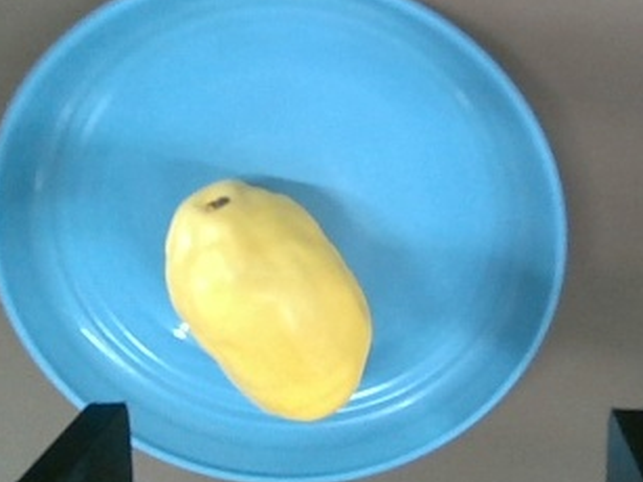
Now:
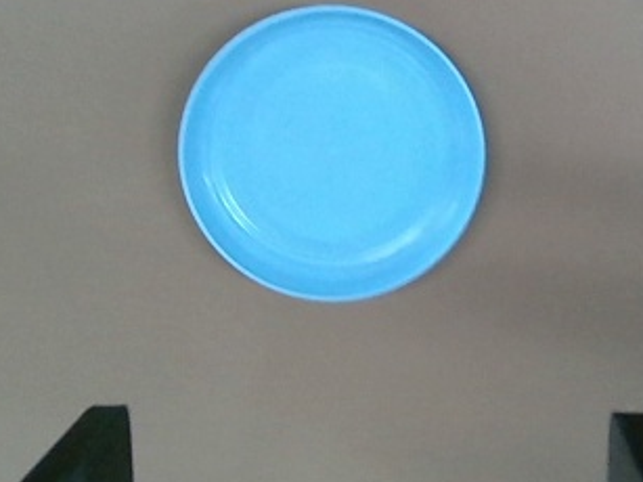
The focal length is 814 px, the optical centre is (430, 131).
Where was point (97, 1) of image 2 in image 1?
out of view
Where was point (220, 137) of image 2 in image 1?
[72, 208]
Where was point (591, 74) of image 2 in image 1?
out of view
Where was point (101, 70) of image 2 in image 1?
out of view
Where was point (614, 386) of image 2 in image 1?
out of view
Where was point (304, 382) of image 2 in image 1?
out of view
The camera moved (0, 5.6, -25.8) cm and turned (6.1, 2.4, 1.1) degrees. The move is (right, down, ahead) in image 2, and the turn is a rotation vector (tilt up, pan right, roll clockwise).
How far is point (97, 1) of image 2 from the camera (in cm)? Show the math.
In image 1: out of view, so can't triangulate
Depth ≈ 52.1 cm
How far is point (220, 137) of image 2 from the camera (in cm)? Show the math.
In image 1: (72, 208)
Lens distortion: small
Without the rotation = (72, 208) rotated by (-6.1, -2.4, -1.1) degrees = (27, 307)
Shift in x = 27 − 220 = -193 px
Pixels from centre = 27 − 430 = -403 px
Depth = (focal length × move right − pixels from centre × move ahead) / shift = (814 × 0 − (-403) × (-25.8)) / (-193) = (0 − 10397.4) / (-193) = -10397.4 / (-193) = 53.9 cm
